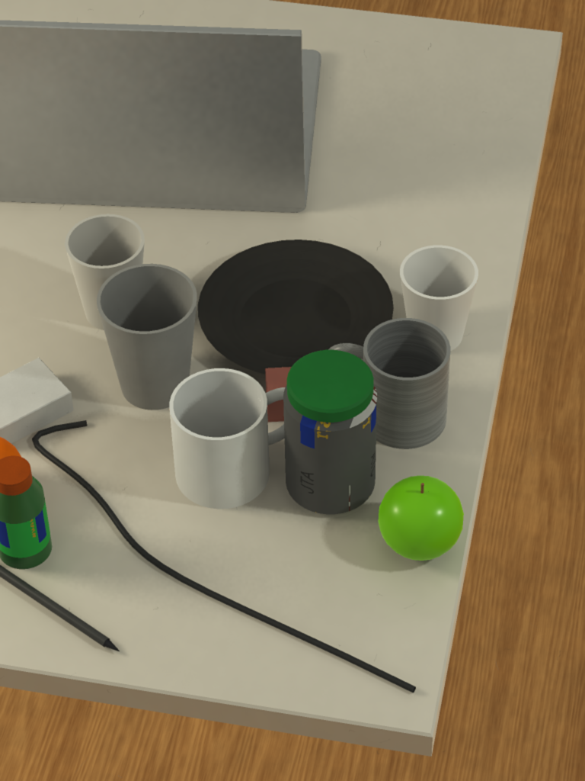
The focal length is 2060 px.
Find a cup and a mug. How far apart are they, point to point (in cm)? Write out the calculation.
Cup: pixel (439, 288), depth ≈ 183.4 cm
Mug: pixel (407, 399), depth ≈ 170.4 cm
Offset in the image plane ≈ 10.4 cm
Depth offset = 183.4 − 170.4 = 13.0 cm
Straight-line distance = √(offset in the image plane² + depth offset²) = √(10.4² + 13.0²) = 16.6 cm
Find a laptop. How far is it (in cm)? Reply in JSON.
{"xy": [156, 116], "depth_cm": 186.5}
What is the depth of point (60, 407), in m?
1.771
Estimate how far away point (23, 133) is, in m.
1.895
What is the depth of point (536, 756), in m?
2.558
